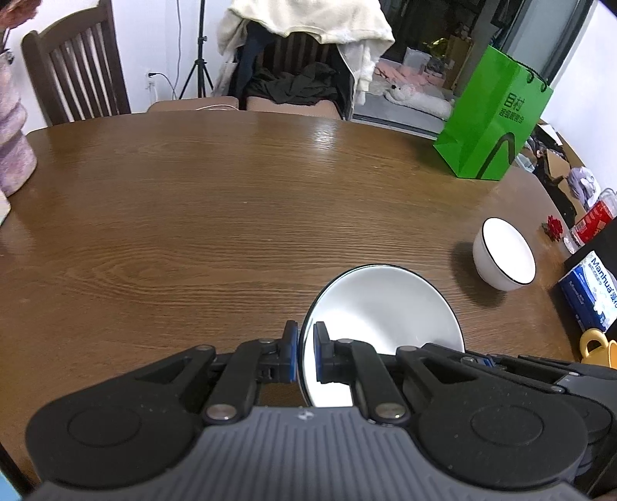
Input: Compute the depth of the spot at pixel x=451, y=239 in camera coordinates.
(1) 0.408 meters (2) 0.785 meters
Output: 1
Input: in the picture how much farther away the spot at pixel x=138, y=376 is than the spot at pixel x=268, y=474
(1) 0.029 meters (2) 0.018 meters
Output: 1
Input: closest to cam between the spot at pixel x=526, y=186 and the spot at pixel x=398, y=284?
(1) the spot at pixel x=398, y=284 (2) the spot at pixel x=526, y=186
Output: 1
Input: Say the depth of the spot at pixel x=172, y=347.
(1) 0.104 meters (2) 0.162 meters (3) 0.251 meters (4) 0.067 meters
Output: 3
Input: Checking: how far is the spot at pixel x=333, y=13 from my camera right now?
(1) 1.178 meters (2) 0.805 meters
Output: 2
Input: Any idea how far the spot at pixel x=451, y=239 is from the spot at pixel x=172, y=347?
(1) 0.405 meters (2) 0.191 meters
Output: 1
